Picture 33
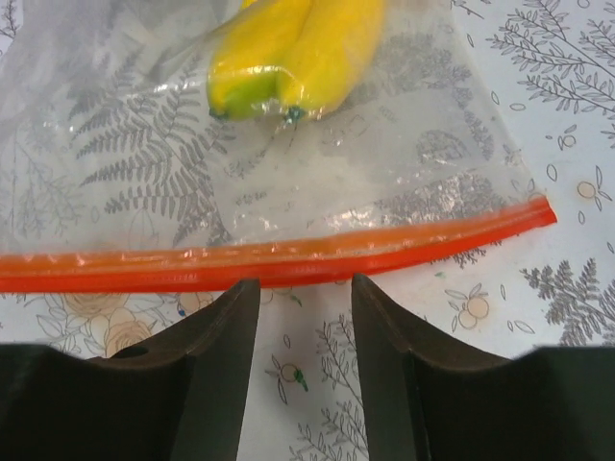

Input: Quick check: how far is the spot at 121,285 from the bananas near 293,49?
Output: 12.7 cm
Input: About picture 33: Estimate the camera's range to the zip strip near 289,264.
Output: 17.6 cm
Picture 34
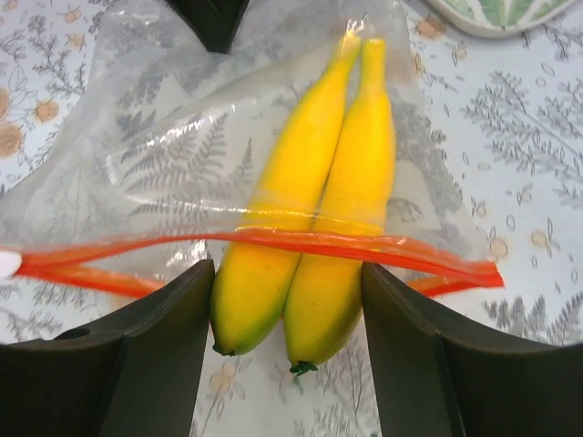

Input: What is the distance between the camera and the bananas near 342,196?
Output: 15.7 cm
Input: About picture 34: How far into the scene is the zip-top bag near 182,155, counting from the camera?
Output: 25.4 cm
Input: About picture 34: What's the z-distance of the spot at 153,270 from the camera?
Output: 23.5 cm
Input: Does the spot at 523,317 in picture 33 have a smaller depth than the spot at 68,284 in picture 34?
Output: yes
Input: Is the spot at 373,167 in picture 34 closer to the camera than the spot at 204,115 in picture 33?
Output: yes
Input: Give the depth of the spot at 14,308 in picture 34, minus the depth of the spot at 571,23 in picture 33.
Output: 4.2 cm
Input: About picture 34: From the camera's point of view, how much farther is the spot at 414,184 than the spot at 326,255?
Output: 8.4 cm
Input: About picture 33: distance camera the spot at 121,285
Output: 16.8 cm
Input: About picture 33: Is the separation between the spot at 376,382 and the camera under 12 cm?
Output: yes
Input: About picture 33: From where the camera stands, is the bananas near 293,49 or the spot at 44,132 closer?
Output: the bananas near 293,49
